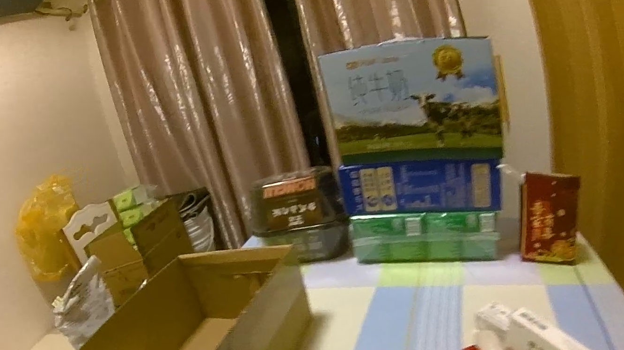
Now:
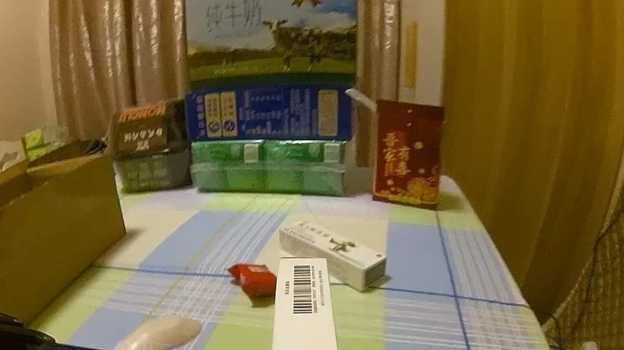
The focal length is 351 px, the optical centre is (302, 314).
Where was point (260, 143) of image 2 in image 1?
[422, 217]
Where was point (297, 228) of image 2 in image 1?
[491, 311]
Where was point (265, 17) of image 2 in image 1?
[412, 91]
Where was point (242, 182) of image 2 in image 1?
[405, 253]
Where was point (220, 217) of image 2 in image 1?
[402, 296]
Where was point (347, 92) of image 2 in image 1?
[499, 166]
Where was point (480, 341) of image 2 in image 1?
out of view
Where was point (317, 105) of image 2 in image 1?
[471, 178]
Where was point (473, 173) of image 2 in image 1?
[584, 212]
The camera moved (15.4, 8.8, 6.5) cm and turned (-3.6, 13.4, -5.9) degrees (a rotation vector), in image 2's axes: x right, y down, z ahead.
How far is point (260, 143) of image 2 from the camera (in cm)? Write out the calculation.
Match in image 1: (422, 217)
Lens distortion: too large to triangulate
Estimated depth ~ 51.1 cm
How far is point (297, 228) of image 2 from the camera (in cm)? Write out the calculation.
Match in image 1: (491, 311)
Lens distortion: too large to triangulate
Estimated depth ~ 39.6 cm
